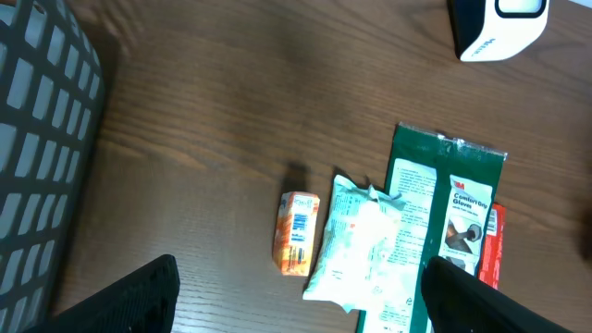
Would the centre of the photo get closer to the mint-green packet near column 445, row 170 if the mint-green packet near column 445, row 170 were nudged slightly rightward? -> no
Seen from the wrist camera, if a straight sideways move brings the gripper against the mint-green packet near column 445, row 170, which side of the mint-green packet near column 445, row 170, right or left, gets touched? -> left
